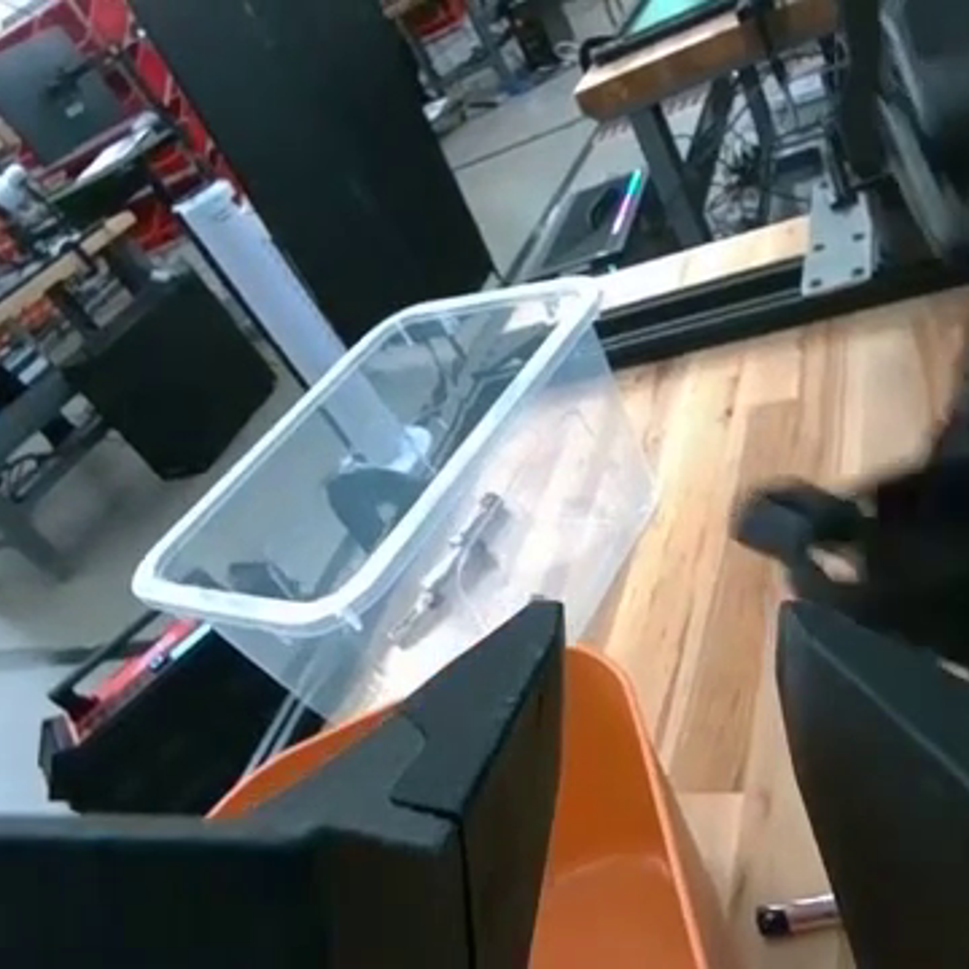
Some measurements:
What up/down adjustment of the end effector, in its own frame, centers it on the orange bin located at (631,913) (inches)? 9.2 down
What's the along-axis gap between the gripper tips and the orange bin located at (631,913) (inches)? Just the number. 7.2
